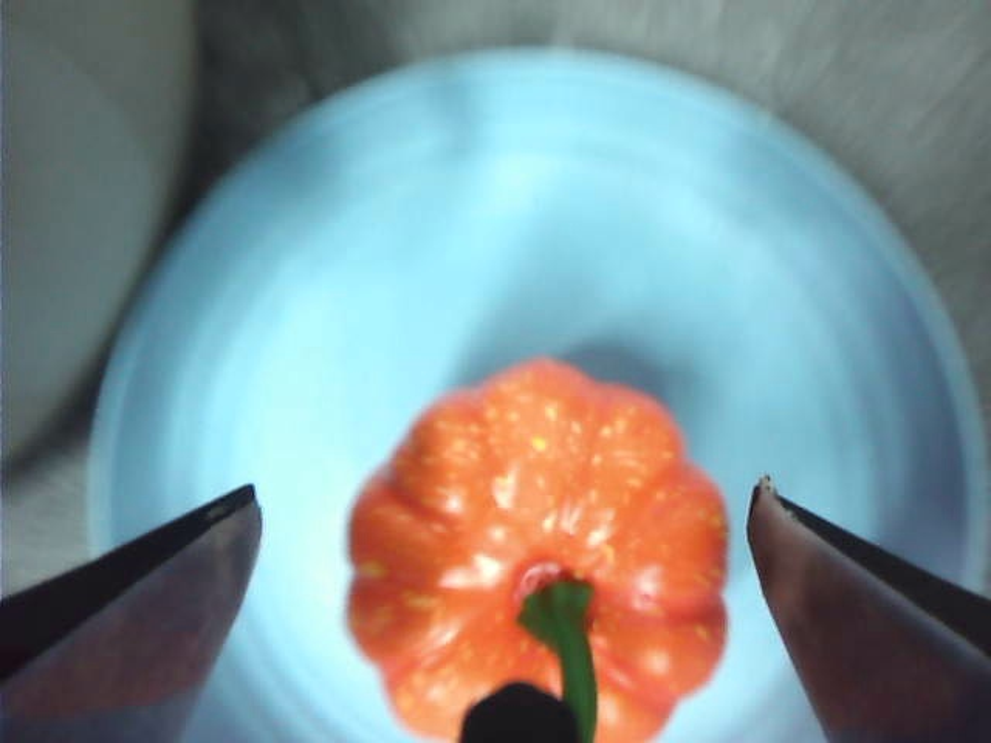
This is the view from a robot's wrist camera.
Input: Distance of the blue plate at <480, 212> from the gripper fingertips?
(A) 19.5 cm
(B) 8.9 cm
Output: (B)
